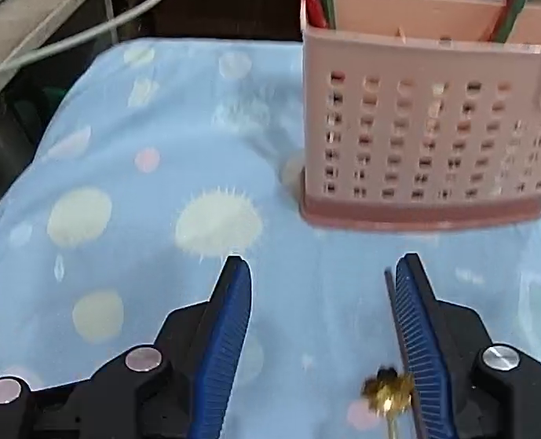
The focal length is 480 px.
the spot at pixel column 538, row 78 vs the spot at pixel column 461, row 411 farther: The spot at pixel column 538, row 78.
the spot at pixel column 513, row 239 vs the spot at pixel column 337, row 385 nearer camera: The spot at pixel column 337, row 385.
camera-to-spot at pixel column 396, row 54 distance: 9.0 in.
